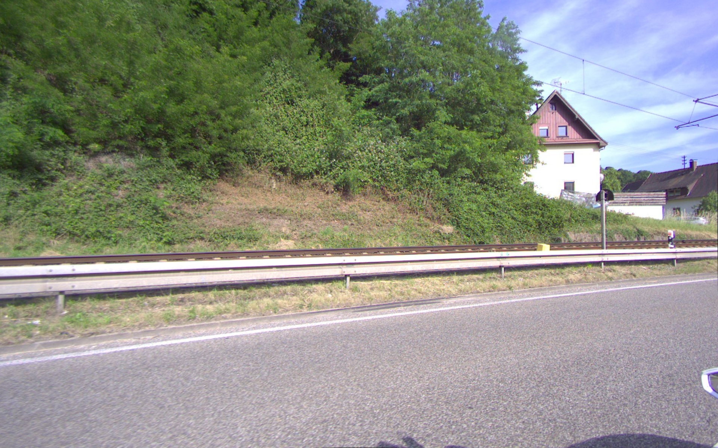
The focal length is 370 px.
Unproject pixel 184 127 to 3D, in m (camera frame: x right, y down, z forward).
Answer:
(-6.81, -3.66, 14.17)

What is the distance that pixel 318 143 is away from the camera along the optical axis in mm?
19715

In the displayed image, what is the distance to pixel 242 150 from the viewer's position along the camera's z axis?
677 inches

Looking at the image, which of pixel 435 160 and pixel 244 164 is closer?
pixel 244 164

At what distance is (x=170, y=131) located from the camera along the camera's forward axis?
14.1 metres

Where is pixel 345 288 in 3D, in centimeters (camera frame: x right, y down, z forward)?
(-28, 103, 634)

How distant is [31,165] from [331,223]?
9.99 m

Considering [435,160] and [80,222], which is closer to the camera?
[80,222]

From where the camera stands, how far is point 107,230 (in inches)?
436

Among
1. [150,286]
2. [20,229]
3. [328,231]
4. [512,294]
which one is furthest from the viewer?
[328,231]

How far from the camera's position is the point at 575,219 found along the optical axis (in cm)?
2037

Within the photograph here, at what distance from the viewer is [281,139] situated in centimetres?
1803

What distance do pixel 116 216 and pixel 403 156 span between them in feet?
44.1

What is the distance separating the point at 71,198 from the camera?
11220 mm

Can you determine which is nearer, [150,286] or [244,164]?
[150,286]

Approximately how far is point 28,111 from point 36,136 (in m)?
0.75

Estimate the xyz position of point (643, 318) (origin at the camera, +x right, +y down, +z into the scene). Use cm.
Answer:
(438, 137, 572)

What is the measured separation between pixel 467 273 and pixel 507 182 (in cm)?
1551

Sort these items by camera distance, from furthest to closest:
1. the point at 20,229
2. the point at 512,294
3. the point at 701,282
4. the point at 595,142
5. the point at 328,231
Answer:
the point at 595,142, the point at 328,231, the point at 20,229, the point at 701,282, the point at 512,294

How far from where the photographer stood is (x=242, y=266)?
224 inches

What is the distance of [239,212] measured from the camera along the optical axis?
46.4 ft

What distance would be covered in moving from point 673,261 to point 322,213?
1270 centimetres

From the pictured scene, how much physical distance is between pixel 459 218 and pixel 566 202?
767 centimetres
